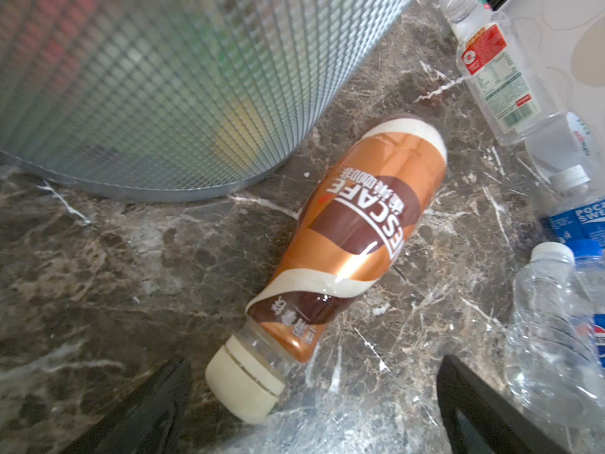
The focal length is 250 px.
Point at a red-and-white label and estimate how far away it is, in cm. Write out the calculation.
Position in the image: (498, 74)
Endpoints: (475, 33), (522, 122)
Apparent size = sqrt((522 - 475)^2 + (122 - 33)^2) = 101 px
Actual size: about 11.3 cm
Distance from the camera = focal length * actual size / apparent size = 250 * 11.3 / 101 = 28.0 cm
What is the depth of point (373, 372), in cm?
15.7
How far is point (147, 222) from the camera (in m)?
0.13
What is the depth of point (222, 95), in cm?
7.5
